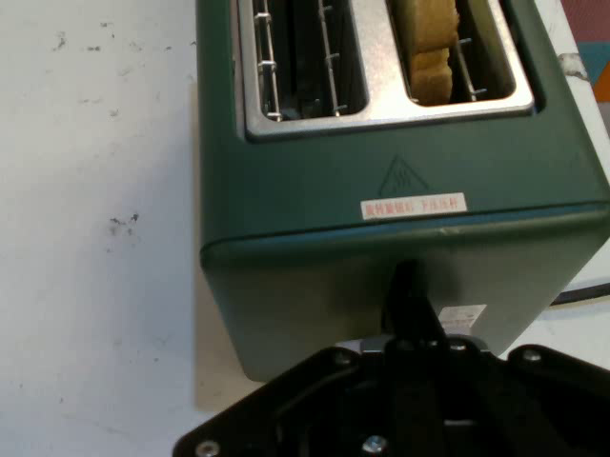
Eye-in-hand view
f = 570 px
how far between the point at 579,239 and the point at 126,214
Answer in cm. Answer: That's roughly 26.8cm.
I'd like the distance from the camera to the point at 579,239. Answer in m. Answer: Around 0.174m.
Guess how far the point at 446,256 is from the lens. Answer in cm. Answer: Depth: 17.4cm.
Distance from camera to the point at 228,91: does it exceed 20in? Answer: No.
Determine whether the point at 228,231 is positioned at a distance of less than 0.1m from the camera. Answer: No.
